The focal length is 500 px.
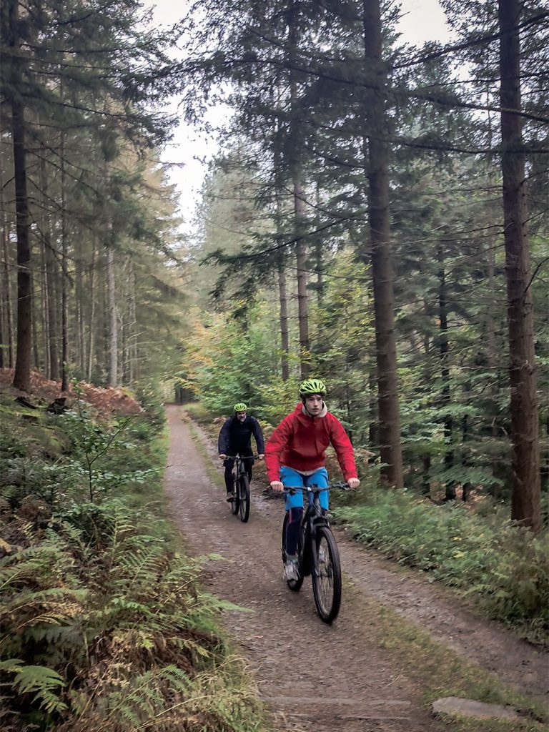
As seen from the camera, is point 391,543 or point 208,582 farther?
point 391,543

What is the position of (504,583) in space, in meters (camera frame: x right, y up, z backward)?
(2.40, -2.27, -5.22)

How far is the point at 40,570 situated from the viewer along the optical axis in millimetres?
3682

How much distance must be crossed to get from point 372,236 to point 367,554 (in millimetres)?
6111

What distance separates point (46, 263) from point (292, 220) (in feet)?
25.1

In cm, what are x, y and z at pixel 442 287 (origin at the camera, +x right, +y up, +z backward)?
(509, 238, -1518)

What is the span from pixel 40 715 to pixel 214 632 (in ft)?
6.15

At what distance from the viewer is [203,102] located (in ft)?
30.8

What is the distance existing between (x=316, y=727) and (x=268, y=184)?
35.3ft

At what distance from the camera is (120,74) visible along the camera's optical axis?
1134 centimetres

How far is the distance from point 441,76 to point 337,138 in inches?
77.9

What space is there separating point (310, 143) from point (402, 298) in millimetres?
4590

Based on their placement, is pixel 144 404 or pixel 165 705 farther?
pixel 144 404

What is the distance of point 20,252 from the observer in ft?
42.2

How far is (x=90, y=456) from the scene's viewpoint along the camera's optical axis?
31.8 feet

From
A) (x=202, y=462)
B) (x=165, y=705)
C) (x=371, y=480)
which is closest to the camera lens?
(x=165, y=705)

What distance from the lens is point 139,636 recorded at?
133 inches

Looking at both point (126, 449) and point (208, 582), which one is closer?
point (208, 582)

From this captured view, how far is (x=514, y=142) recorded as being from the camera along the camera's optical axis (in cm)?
761

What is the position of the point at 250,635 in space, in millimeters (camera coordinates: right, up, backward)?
(-226, -2537, -4715)

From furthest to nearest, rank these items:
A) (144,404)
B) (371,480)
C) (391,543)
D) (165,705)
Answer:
(144,404), (371,480), (391,543), (165,705)

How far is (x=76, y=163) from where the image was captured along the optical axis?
17.5m

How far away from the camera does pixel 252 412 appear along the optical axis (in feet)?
62.2
